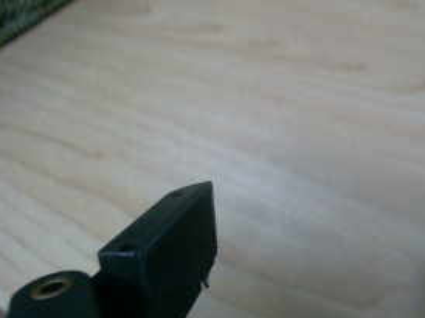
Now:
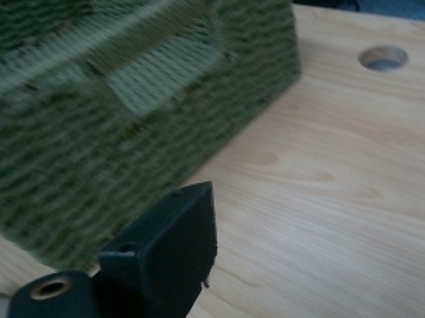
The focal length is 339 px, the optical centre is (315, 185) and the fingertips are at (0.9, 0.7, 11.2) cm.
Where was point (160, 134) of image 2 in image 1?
out of view
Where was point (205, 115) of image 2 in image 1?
out of view
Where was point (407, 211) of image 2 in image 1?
[314, 61]
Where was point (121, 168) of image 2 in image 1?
out of view
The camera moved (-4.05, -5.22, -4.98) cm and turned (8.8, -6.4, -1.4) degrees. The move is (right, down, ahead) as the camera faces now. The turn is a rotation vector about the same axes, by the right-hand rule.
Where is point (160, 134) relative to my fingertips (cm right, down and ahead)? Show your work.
In image 1: out of view, so can't triangulate
Depth by eye ≈ 22.9 cm
Right of the camera = (x − centre x) × depth ÷ focal length = (160 − 315) × 22.9 ÷ 339 = -10.5 cm
Down from the camera = (y − centre y) × depth ÷ focal length = (134 − 185) × 22.9 ÷ 339 = -3.4 cm
Offset = (right, down, depth) − fingertips = (-10.5, -3.4, 22.9) − (0.9, 0.7, 11.2) = (-11.4, -4.1, 11.7) cm
If I closed now, would that point be between the fingertips? no
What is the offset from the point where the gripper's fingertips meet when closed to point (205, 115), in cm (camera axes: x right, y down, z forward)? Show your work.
In image 1: out of view, so can't triangulate
Depth by eye ≈ 25.5 cm
Right of the camera = (x − centre x) × depth ÷ focal length = (205 − 315) × 25.5 ÷ 339 = -8.3 cm
Down from the camera = (y − centre y) × depth ÷ focal length = (115 − 185) × 25.5 ÷ 339 = -5.3 cm
Offset = (right, down, depth) − fingertips = (-8.3, -5.3, 25.5) − (0.9, 0.7, 11.2) = (-9.2, -6.0, 14.3) cm
If I closed now, would that point be between the fingertips? no
